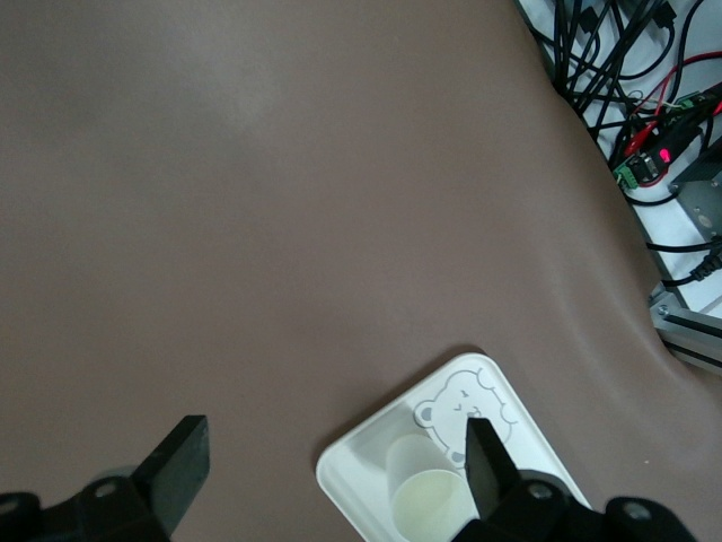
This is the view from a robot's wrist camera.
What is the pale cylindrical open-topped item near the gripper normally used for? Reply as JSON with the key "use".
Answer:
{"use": "holding drinks"}
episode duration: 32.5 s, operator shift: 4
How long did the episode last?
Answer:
The episode lasted 32.5 s.
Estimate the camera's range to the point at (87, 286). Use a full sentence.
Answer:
The camera sees the point at (87, 286) at a depth of 40.4 cm.
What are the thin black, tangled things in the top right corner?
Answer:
Cables
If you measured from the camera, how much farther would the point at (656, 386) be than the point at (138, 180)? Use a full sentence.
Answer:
The additional distance from the camera to the point at (656, 386), beyond the point at (138, 180), is 9.6 cm.
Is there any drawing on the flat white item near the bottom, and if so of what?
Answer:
Yes, it has a line drawing of a cartoon bear on it.
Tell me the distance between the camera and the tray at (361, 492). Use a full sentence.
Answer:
The depth at the tray at (361, 492) is 46.1 cm.
